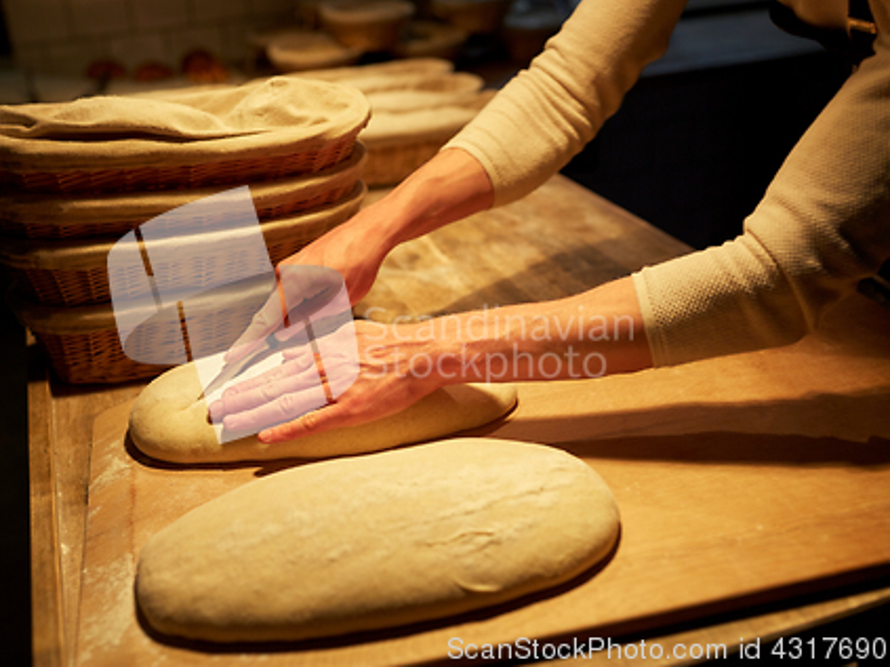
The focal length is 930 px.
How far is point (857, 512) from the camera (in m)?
0.707
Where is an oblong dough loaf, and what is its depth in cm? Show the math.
Location: (377, 543)
Edge pixels: (137, 585), (613, 497)
Span in pixels = √((613 - 137)² + (585 - 497)²) = 484 px
Actual span ≈ 34.4 cm
Depth = focal length · actual span / span in pixels = 930 · 34.4 / 484 = 66.1 cm
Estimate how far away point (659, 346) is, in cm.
74.1
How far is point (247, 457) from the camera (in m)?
0.788
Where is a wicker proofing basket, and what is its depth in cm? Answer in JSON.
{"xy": [169, 156], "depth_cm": 81.7}
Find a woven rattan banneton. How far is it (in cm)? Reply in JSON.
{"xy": [150, 203], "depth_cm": 82.8}
